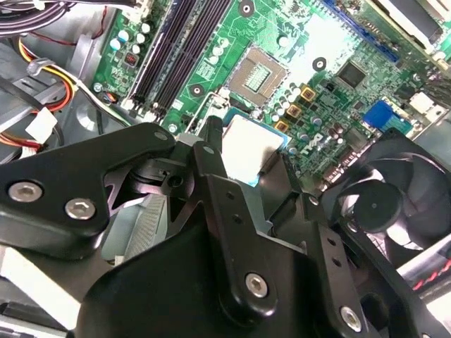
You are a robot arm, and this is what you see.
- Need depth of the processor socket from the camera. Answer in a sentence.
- The estimated depth of the processor socket from the camera is 23.4cm.
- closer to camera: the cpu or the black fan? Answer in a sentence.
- Comparing the cpu with the black fan, the nearer to the camera is the cpu.
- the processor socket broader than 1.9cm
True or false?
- true
